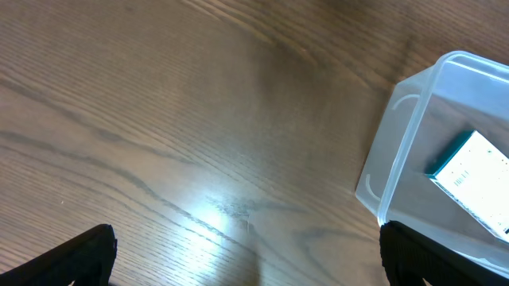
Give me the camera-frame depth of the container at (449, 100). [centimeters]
33.2 centimeters
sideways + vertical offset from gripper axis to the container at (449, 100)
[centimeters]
25.1 centimeters right, then 2.4 centimeters down
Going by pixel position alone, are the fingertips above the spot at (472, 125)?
no
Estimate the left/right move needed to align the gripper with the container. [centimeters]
25.1 centimeters right
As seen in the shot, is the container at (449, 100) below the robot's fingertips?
no
